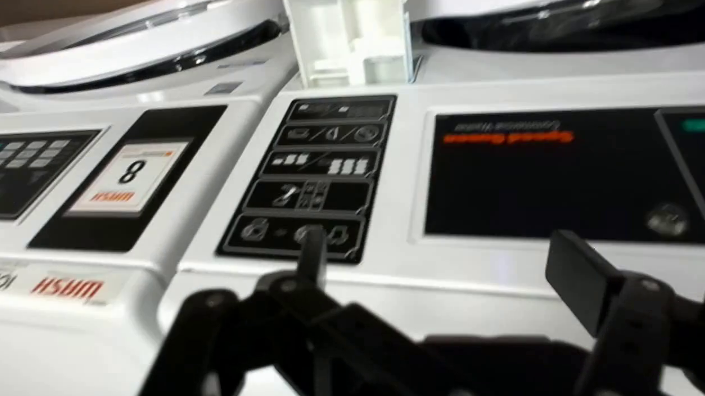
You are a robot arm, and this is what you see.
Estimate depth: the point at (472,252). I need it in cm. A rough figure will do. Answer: 25
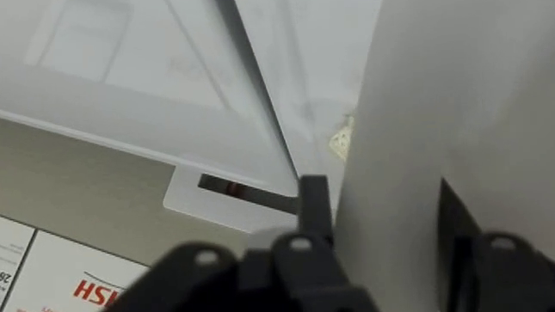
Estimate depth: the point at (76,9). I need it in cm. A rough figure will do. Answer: 43
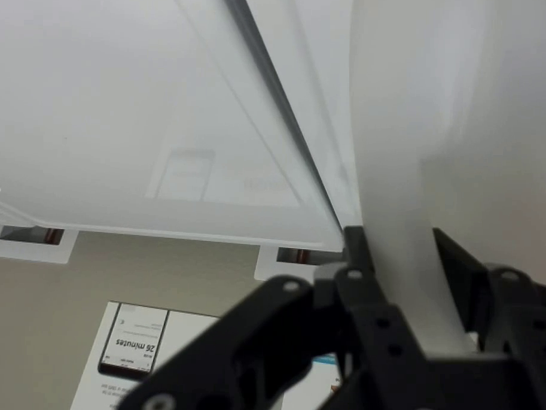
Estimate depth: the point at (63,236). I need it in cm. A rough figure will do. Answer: 114
